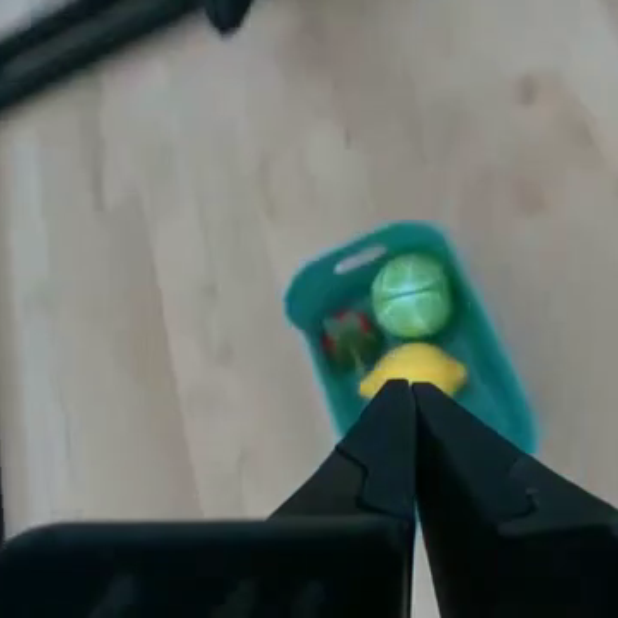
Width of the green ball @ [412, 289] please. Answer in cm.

approximately 5 centimeters

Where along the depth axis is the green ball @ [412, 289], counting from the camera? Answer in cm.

approximately 32 centimeters

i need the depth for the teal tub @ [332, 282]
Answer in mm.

approximately 340 millimeters

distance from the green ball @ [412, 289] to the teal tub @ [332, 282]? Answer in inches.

approximately 2 inches

